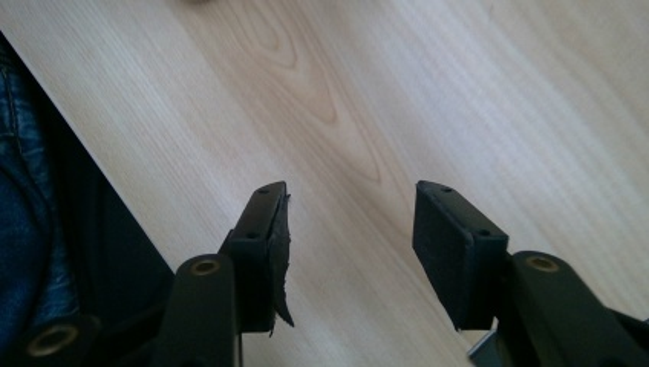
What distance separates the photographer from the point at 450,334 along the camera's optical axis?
0.176 meters

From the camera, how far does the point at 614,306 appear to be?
0.174 meters

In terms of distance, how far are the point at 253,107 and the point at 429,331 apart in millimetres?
152

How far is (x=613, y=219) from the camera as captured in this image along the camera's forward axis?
0.174 meters

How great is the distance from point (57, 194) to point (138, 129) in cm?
10.9

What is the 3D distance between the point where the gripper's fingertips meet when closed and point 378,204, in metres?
0.068

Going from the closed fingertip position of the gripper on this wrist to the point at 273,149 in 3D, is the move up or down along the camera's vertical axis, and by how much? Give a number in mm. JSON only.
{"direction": "up", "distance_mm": 25}

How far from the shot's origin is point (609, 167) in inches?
6.84

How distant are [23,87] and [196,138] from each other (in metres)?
0.148

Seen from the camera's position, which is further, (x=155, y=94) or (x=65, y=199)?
(x=65, y=199)

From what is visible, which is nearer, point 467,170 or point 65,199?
point 467,170

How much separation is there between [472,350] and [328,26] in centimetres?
18.9

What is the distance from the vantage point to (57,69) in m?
0.179

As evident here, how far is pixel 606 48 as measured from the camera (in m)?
0.174

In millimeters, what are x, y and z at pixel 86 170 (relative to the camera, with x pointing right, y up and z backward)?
(-167, 9, -233)

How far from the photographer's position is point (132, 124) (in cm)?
17.9

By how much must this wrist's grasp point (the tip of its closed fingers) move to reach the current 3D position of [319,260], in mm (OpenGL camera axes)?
(-11, -35, -65)

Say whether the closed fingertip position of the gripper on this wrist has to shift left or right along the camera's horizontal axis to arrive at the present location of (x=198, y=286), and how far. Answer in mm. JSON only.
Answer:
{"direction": "left", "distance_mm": 33}

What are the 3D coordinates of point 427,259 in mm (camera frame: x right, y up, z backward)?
(29, -21, -92)

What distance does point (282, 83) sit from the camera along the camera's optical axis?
0.177 m

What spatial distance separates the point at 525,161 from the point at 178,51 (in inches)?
7.65

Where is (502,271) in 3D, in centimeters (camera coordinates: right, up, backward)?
(3.9, -1.9, -7.2)

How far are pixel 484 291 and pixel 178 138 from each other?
16.2 centimetres

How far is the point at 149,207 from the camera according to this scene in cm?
17.9

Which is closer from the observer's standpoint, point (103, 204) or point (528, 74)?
point (528, 74)
